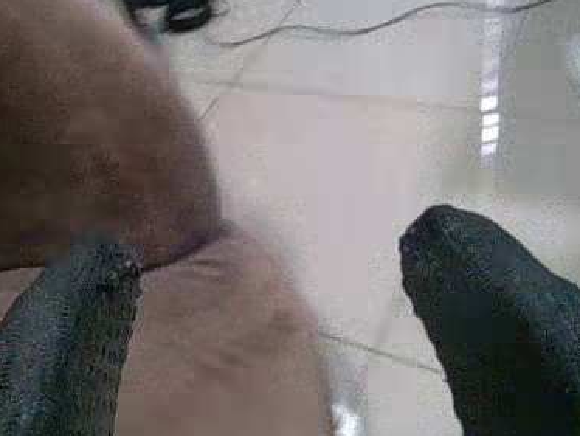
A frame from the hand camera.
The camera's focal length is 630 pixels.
the surface at (37, 388) z-depth (cm) ... 6.3
the surface at (300, 329) z-depth (cm) ... 54.1
the surface at (168, 174) observed depth (cm) ... 52.4
camera range to the surface at (222, 250) (cm) ... 60.3
real distance the surface at (169, 216) to the surface at (168, 174) (cm) ... 4.2
viewer distance to the surface at (48, 129) (cm) ... 48.8
the surface at (253, 396) to the surface at (48, 129) dist (cm) ... 26.2
